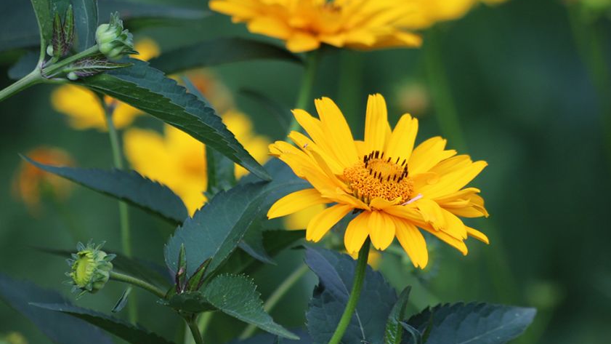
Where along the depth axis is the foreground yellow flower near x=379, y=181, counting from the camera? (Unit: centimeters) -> About 44.9 cm.
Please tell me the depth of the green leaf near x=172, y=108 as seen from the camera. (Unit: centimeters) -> About 41.6 cm.
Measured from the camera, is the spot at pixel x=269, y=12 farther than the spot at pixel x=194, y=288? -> Yes.
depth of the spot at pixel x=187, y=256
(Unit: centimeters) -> About 42.1 cm.
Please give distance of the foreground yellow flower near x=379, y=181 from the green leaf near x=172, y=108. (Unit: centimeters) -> About 6.9 cm.
